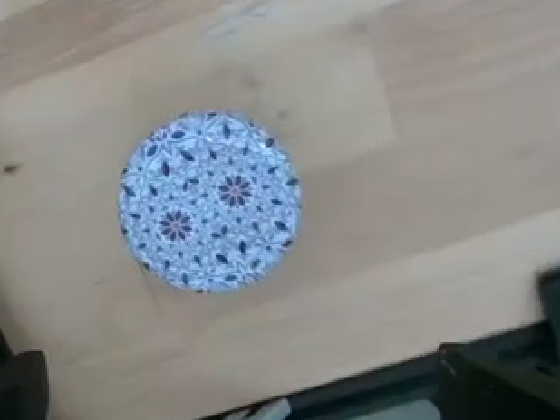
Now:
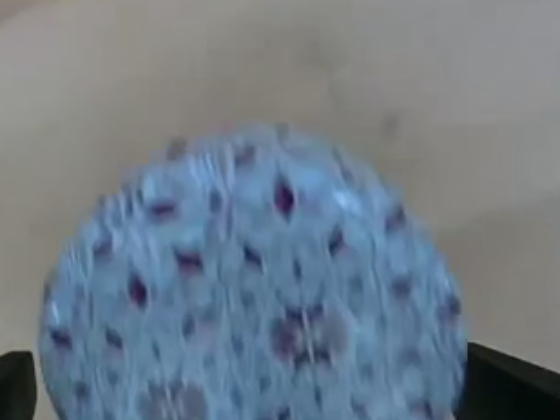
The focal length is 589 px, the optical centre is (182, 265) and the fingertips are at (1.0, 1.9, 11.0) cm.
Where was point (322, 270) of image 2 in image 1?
[240, 161]
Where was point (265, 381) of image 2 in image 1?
[216, 213]
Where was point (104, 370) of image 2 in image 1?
[147, 206]
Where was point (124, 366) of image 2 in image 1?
[156, 204]
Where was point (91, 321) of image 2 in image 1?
[144, 183]
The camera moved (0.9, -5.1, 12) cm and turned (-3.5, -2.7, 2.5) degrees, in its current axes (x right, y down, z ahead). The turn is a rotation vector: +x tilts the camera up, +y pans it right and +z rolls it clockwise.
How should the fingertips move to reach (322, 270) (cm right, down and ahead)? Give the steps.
Match in image 1: (240, 161)
Lens distortion: small
With the camera's turn undone = (240, 161) rotated by (3.5, 2.7, -2.5) degrees = (264, 120)
Shift in y = 120 − 270 = -150 px
Pixels from centre = 120 − 265 = -145 px
Depth = (focal length × move down − pixels from centre × move ahead) ÷ shift = (589 × (-5.1) − (-145) × 12) ÷ (-150) = (-3003.9 − (-1740)) ÷ (-150) = -1263.9 ÷ (-150) = 8.4 cm
Right of the camera = (x − centre x) × depth ÷ focal length = (322 − 182) × 8.4 ÷ 589 = 2.0 cm
Down from the camera = (y − centre y) × depth ÷ focal length = (270 − 265) × 8.4 ÷ 589 = 0.1 cm
From the fingertips = (right, down, depth) − fingertips = (2.0, 0.1, 8.4) − (1.0, 1.9, 11.0) = (1.0, -1.8, -2.6) cm
Between the fingers? no
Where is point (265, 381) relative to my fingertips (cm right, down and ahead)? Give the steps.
Match in image 1: (216, 213)
Lens distortion: small
With the camera's turn undone = (216, 213) rotated by (3.5, 2.7, -2.5) degrees = (241, 174)
Shift in y = 174 − 381 = -207 px
Pixels from centre = 174 − 265 = -91 px
Depth = (focal length × move down − pixels from centre × move ahead) ÷ shift = (589 × (-5.1) − (-91) × 12) ÷ (-207) = (-3003.9 − (-1092)) ÷ (-207) = -1911.9 ÷ (-207) = 9.2 cm
Right of the camera = (x − centre x) × depth ÷ focal length = (265 − 182) × 9.2 ÷ 589 = 1.3 cm
Down from the camera = (y − centre y) × depth ÷ focal length = (381 − 265) × 9.2 ÷ 589 = 1.8 cm
From the fingertips = (right, down, depth) − fingertips = (1.3, 1.8, 9.2) − (1.0, 1.9, 11.0) = (0.3, -0.1, -1.8) cm
Between the fingers? yes
